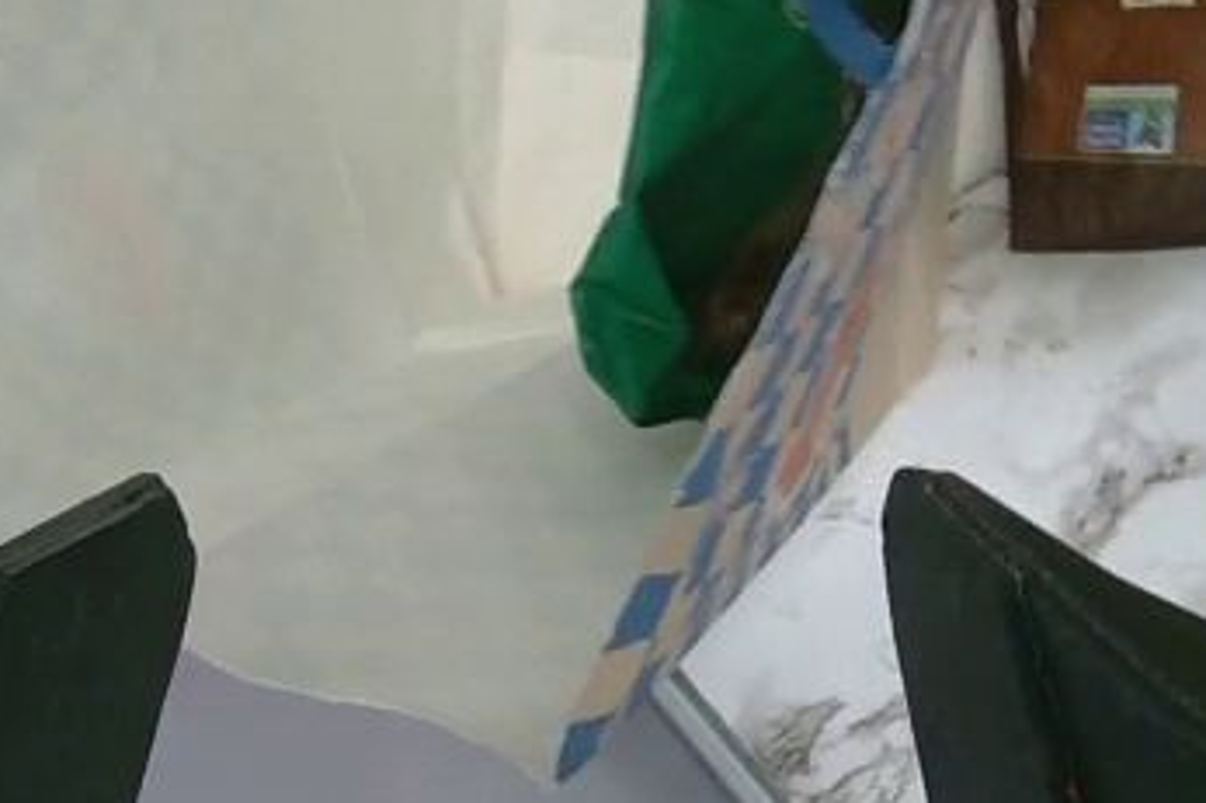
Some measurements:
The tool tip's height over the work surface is 12 inches.
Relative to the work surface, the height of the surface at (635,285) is 7 inches.
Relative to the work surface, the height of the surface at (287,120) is 4 inches.
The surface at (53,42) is 7 inches above the work surface.
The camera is 17 inches above the work surface.
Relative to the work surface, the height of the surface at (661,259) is 7 inches.
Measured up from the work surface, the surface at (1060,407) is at 0 inches.
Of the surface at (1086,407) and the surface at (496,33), the surface at (496,33) is higher.
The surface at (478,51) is 1 inch above the work surface.
